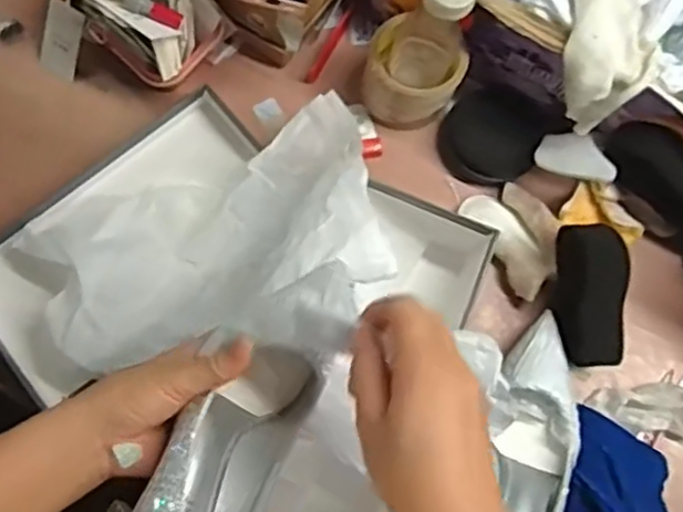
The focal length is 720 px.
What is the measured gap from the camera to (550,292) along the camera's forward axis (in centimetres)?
69.7

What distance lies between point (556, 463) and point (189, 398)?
34.9 cm

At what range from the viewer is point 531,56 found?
67.0 cm

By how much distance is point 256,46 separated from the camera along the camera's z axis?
71.6 centimetres

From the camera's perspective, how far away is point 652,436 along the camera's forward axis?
0.707 m

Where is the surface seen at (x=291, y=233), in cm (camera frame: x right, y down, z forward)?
(-4.3, -1.9, 59.6)

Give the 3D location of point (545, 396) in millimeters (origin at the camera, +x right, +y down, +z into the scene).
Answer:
(167, 117, 650)

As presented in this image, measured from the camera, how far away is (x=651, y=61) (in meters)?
0.631

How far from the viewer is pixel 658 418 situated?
0.690m

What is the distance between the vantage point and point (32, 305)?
2.080ft

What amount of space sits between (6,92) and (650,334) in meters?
0.674

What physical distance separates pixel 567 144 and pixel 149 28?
0.391 m

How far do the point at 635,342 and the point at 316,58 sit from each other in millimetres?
413

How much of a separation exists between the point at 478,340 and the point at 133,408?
0.268 m

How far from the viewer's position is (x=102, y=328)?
603 mm

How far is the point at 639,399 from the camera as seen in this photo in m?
0.689

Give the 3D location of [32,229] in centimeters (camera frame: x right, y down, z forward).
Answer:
(-28.9, -2.5, 64.1)

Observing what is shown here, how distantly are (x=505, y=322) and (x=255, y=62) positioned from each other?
35.7cm
